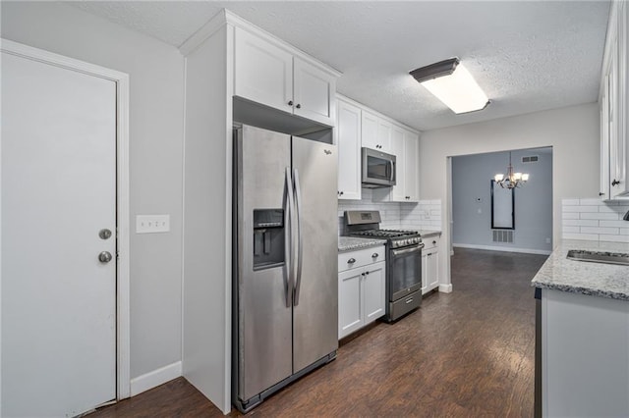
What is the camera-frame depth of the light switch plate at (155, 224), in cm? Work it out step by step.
Edge pixels: (135, 224), (170, 223)
Physical span across the view ≈ 23.9 cm
Span in the image = sqrt((170 - 135)^2 + (224 - 223)^2) = 35 px
Focal length ≈ 310 px
Depth = focal length * physical span / span in the image = 310 * 23.9 / 35 = 211.7 cm
